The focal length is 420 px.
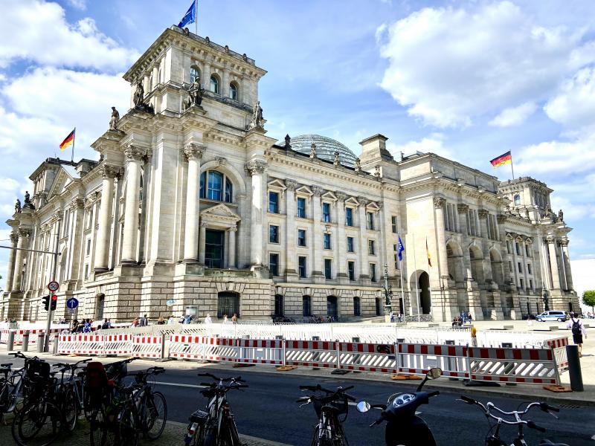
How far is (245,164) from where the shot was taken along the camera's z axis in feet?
134

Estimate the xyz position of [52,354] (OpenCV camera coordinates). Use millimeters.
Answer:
(-14024, 7512, 24109)

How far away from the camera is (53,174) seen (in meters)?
69.3

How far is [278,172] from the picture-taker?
148 feet

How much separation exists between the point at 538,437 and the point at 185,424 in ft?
21.4

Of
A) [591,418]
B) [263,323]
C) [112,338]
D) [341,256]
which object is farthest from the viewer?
[341,256]

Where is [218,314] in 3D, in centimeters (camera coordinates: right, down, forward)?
(-662, 768, 3522)

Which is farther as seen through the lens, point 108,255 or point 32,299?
point 32,299

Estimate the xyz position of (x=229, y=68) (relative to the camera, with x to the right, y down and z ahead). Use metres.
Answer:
(-7.14, -16.26, 44.19)

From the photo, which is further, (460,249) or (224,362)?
(460,249)

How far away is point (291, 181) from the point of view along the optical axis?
45.7m

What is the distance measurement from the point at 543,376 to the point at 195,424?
1045 centimetres

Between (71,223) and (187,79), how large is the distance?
27.0 m

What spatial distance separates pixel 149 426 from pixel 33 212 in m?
74.5

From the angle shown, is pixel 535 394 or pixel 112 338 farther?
pixel 112 338

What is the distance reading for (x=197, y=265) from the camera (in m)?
33.8

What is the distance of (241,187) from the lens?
40.4 metres

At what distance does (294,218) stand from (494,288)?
31628 millimetres

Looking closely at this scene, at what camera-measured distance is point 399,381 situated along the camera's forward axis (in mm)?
13195

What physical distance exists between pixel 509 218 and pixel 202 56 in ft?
203

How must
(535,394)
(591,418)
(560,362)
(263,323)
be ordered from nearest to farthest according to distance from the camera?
(591,418), (535,394), (560,362), (263,323)

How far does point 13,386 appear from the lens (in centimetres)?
893

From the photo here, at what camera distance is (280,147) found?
4631 cm
